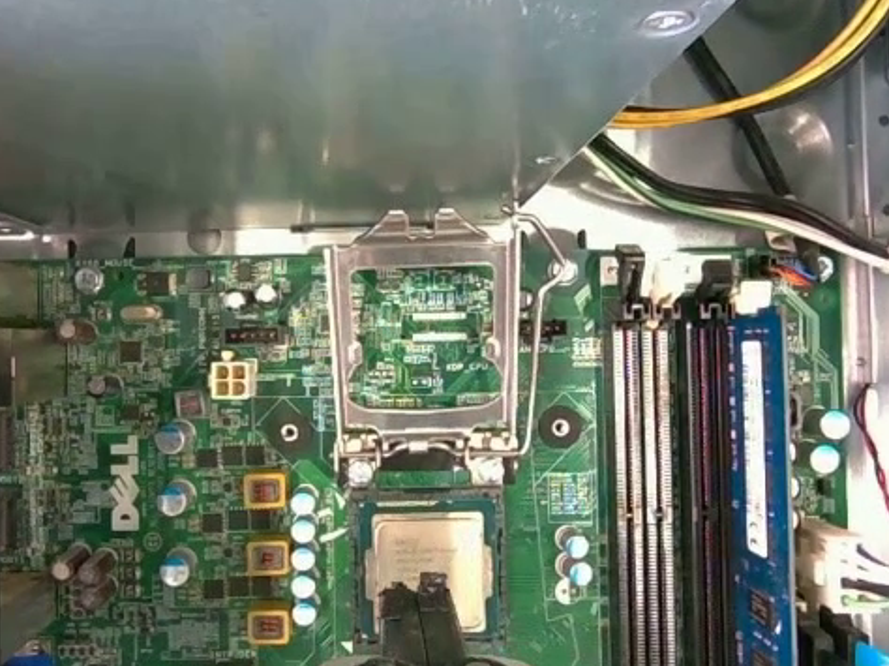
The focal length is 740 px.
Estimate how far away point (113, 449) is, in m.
0.208
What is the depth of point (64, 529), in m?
0.207
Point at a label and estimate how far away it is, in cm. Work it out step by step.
Location: (753, 348)
Edges: (751, 340), (757, 556)
Size in the image = sqrt((757 - 751)**2 + (556 - 340)**2) = 216 px
Actual size ~ 5.4 cm
Distance = focal length * actual size / size in the image = 740 * 5.4 / 216 = 18.5 cm
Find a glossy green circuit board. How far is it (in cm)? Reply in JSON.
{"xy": [139, 651], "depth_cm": 20.6}
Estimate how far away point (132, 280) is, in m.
0.209
